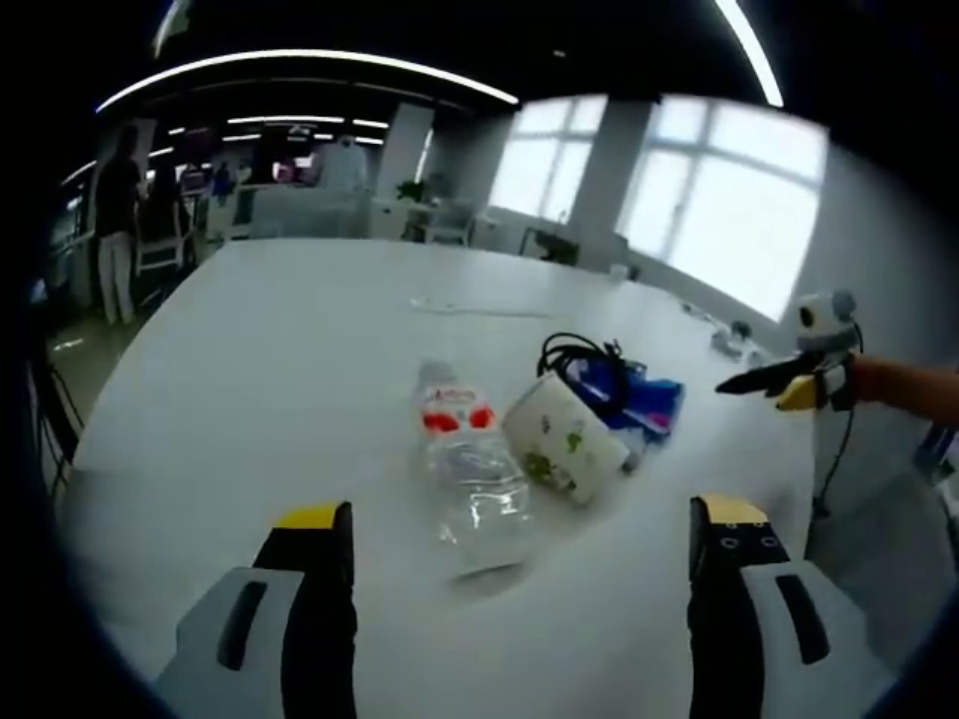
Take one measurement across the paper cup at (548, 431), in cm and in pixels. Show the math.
True span: about 8.0 cm
Edges: (517, 401), (601, 484)
Span in the image = sqrt((601 - 517)^2 + (484 - 401)^2) = 118 px
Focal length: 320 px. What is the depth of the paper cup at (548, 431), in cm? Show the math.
Depth = focal length * true span / span in the image = 320 * 8.0 / 118 = 21.7 cm
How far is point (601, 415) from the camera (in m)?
0.32
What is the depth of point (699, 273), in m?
2.13
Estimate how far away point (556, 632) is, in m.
0.13
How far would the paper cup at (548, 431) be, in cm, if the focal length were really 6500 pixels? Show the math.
Depth = focal length * true span / span in the image = 6500 * 8.0 / 118 = 440.7 cm
